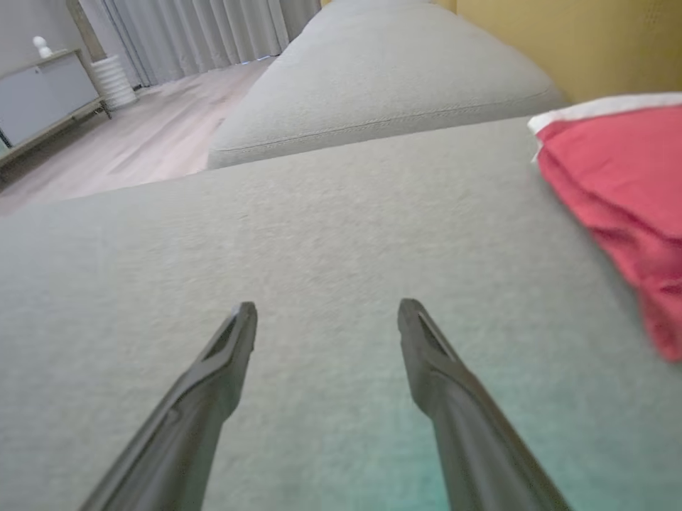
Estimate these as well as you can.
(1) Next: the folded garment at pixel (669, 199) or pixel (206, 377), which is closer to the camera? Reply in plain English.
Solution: Out of the folded garment at pixel (669, 199) and pixel (206, 377), closest to the camera is pixel (206, 377).
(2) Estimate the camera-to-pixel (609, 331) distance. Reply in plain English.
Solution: Measured from the camera, pixel (609, 331) is 14.5 cm away.
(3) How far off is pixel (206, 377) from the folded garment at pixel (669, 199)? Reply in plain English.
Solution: The vector from the folded garment at pixel (669, 199) to pixel (206, 377) has a length of 18.1 cm.
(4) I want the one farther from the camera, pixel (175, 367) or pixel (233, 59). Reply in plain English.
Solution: Of pixel (175, 367) and pixel (233, 59), the one farther from the camera is pixel (233, 59).
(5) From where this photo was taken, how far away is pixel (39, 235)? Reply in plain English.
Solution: The camera is separated from pixel (39, 235) by 31.8 cm.
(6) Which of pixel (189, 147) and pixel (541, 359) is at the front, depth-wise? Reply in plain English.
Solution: In this photo, of pixel (189, 147) and pixel (541, 359), the one closer to the camera is pixel (541, 359).
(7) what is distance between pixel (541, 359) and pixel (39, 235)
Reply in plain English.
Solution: The 3D distance between pixel (541, 359) and pixel (39, 235) comes to 41.4 cm.
